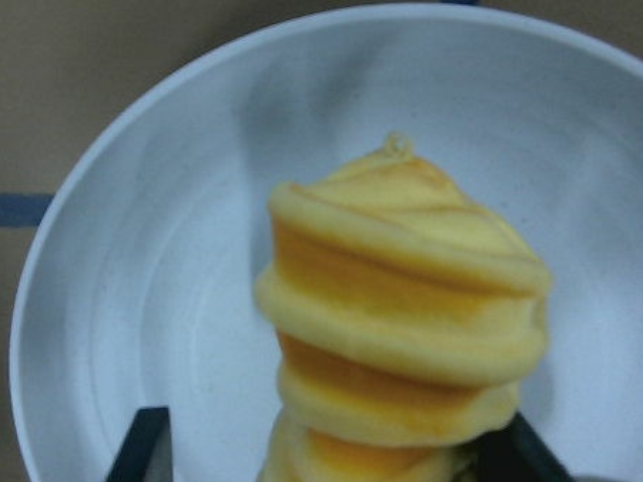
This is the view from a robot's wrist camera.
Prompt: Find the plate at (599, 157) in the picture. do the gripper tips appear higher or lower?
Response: The gripper tips are lower in the picture.

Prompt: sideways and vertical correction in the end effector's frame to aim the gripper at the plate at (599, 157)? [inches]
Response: Shift 2.7 inches to the right and 2.7 inches up.

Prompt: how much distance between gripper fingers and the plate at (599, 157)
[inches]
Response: About 3.8 inches straight-line.

